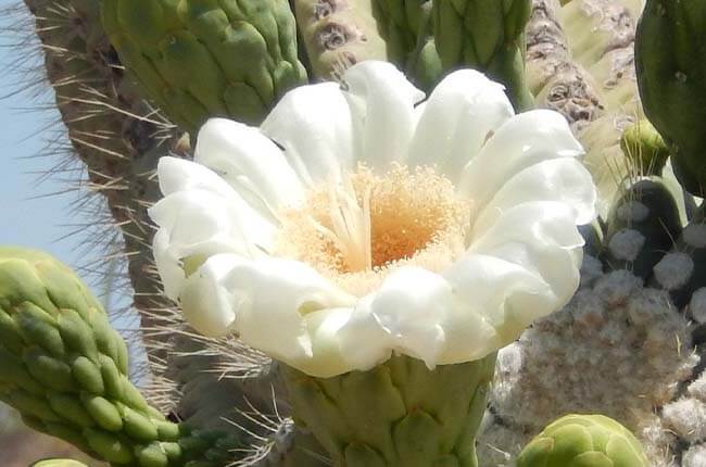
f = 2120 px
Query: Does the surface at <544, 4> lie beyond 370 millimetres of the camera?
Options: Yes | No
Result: Yes
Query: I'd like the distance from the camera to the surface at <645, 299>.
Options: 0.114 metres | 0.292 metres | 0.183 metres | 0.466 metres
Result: 0.466 metres
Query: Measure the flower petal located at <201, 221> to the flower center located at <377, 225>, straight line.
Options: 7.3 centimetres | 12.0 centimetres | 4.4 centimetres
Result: 4.4 centimetres
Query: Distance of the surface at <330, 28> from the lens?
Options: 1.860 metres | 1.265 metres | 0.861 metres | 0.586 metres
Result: 0.586 metres
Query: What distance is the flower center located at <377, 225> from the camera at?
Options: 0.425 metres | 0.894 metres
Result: 0.425 metres
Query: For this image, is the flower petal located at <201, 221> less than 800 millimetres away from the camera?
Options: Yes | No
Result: Yes
